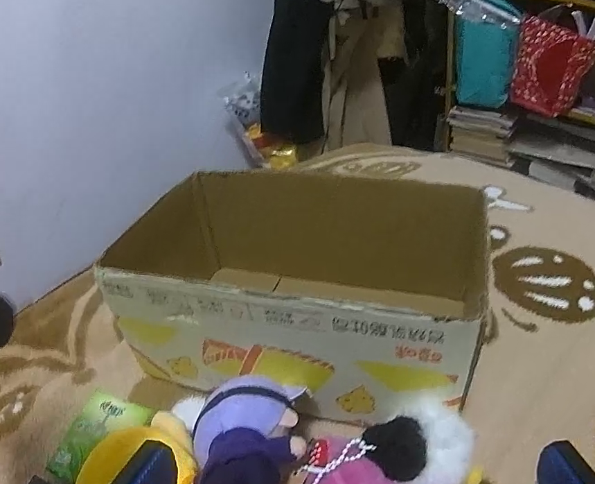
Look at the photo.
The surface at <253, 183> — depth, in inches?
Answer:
Somewhere near 14.0 inches.
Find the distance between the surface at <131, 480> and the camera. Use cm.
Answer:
Somewhere near 7.8 centimetres.
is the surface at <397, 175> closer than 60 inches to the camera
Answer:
Yes
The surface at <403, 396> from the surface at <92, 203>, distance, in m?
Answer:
The distance is about 1.155 metres.
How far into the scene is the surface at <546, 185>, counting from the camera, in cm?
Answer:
55.3 centimetres from the camera.
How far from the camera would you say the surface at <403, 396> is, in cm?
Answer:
Roughly 22.9 centimetres from the viewpoint.
